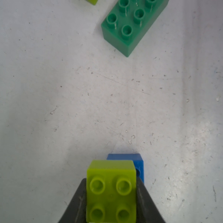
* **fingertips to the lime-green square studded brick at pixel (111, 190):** 2.4 cm
